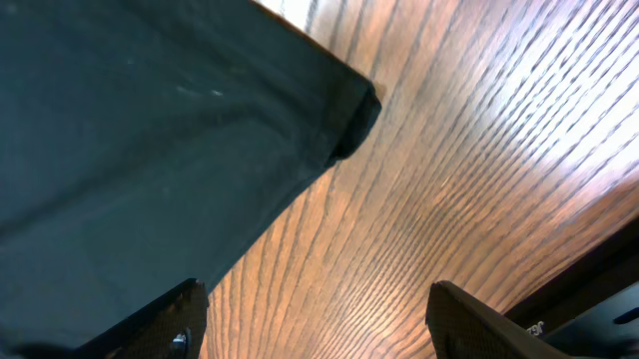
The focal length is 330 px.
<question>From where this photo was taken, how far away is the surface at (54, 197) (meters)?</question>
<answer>It's 0.23 m away.</answer>
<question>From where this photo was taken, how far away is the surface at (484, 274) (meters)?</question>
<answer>It's 0.19 m away.</answer>
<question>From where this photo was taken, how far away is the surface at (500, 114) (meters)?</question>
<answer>It's 0.14 m away.</answer>
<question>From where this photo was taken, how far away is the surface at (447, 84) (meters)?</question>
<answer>It's 0.13 m away.</answer>
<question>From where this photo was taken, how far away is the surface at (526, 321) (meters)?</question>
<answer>It's 0.19 m away.</answer>
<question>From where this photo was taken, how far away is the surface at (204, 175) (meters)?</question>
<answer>It's 0.19 m away.</answer>
